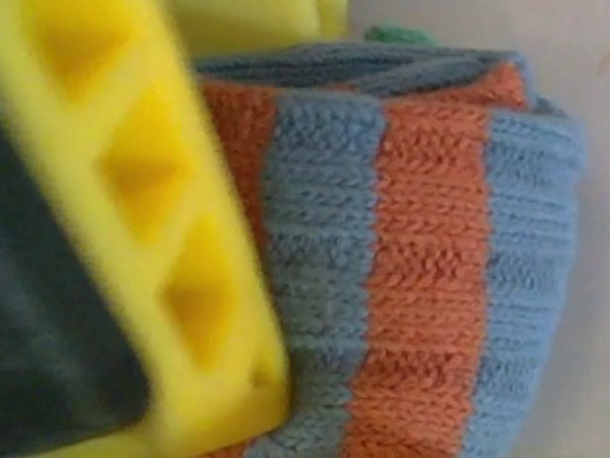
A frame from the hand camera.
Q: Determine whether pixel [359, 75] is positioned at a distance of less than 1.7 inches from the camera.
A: No.
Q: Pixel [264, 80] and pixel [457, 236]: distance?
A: Somewhere around 1.2 inches.
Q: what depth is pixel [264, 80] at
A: About 3.6 inches.
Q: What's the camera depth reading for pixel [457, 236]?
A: Looks like 3.1 inches.
